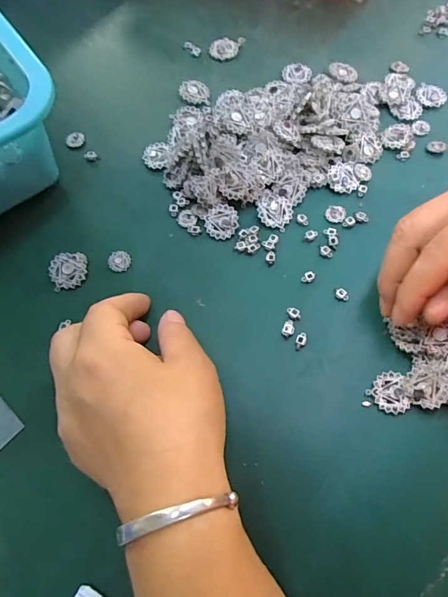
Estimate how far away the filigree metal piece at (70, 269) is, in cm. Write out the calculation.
Opposite edges: (47, 271), (88, 271)
Actual span ≈ 2.6 cm
Span in pixels = 88 - 47 = 41 px
Focal length ≈ 410 px
Depth = focal length * actual span / span in pixels = 410 * 2.6 / 41 = 26.0 cm
